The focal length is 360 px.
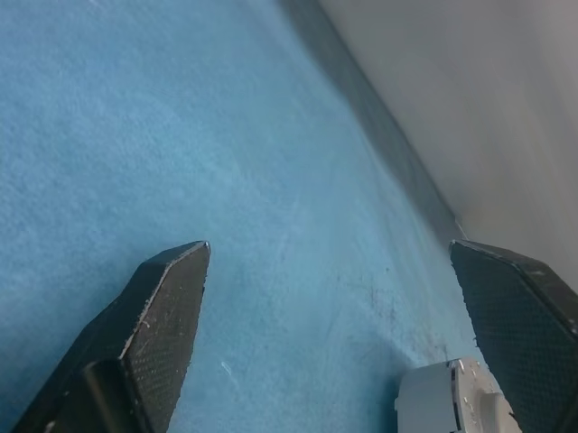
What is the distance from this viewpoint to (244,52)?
22.0 cm

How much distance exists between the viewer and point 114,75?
0.387 feet

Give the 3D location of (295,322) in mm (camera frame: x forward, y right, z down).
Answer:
(142, 2, 41)

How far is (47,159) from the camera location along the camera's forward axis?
0.287 feet

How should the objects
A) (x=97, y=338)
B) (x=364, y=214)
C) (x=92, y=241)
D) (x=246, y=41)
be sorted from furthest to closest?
(x=364, y=214)
(x=246, y=41)
(x=92, y=241)
(x=97, y=338)

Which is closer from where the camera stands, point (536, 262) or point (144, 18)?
point (536, 262)

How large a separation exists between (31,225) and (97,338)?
36 millimetres

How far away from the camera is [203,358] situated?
0.099 metres

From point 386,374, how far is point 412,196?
0.287m

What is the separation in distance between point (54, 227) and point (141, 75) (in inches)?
2.86

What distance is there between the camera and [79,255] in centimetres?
8.3

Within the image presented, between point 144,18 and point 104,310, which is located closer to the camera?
point 104,310

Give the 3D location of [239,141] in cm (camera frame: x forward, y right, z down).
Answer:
(16.8, -2.4, -3.7)

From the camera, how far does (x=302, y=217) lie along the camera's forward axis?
0.187 metres

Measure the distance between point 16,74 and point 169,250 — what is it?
6.0 cm

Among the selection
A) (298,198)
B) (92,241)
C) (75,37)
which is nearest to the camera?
(92,241)

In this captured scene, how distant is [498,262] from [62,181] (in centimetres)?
10.6

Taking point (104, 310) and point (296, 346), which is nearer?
point (104, 310)

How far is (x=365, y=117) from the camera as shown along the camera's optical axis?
41.1cm

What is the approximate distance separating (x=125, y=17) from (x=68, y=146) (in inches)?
2.93

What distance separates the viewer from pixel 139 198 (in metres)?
0.105

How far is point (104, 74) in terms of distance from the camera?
0.114m

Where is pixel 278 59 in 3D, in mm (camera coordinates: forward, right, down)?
(268, -9, -122)
